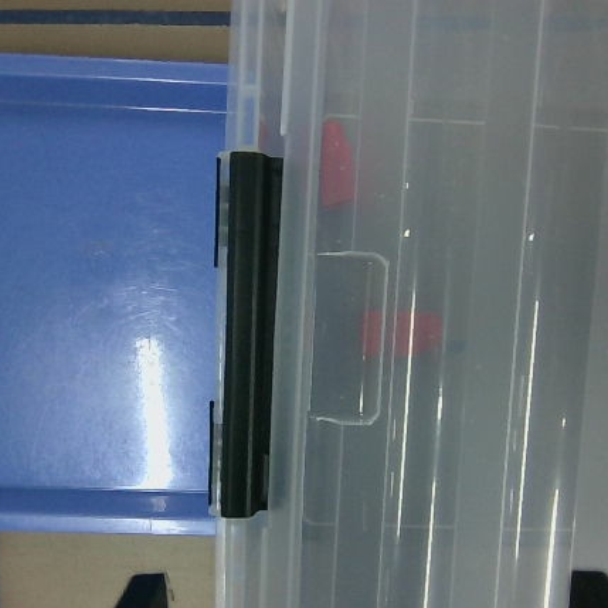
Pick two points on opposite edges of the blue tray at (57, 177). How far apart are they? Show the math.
Physical size ~ 33.2 cm
Opposite edges: (48, 529), (63, 59)
Apparent size = sqrt((63 - 48)**2 + (529 - 59)**2) = 470 px
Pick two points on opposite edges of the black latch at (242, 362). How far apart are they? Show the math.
Physical size ~ 17.6 cm
Opposite edges: (236, 517), (252, 151)
Apparent size = sqrt((252 - 236)**2 + (517 - 151)**2) = 366 px
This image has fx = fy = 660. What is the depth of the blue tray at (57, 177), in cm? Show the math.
Depth = focal length * physical size / apparent size = 660 * 33.2 / 470 = 46.6 cm
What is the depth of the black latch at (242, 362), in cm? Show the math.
Depth = focal length * physical size / apparent size = 660 * 17.6 / 366 = 31.7 cm
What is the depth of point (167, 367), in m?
0.49
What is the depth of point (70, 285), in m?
0.48
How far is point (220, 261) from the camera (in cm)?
32.4
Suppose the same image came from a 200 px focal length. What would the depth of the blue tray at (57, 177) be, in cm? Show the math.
Depth = focal length * physical size / apparent size = 200 * 33.2 / 470 = 14.1 cm
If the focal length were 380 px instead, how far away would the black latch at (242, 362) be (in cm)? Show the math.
Depth = focal length * physical size / apparent size = 380 * 17.6 / 366 = 18.3 cm
